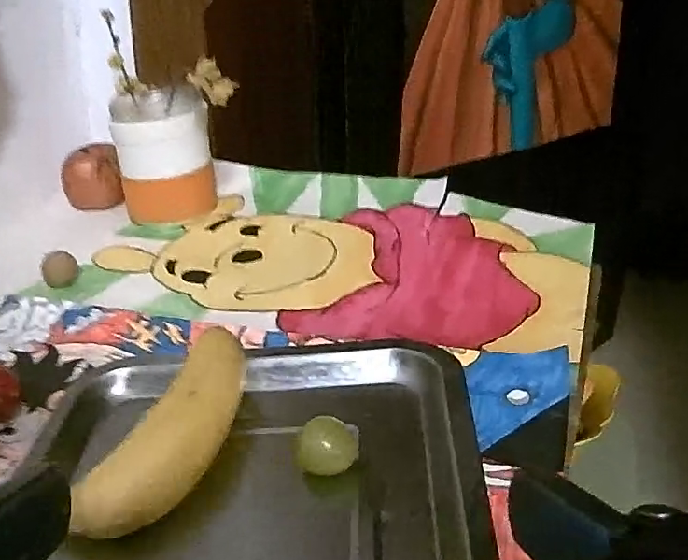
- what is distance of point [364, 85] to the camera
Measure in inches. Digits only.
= 33.8
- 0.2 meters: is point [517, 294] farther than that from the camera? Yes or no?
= Yes
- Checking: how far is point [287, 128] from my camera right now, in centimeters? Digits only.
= 78.9
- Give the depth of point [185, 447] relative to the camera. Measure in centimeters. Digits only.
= 28.4
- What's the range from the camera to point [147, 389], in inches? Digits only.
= 14.3
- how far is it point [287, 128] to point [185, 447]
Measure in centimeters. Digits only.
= 56.1
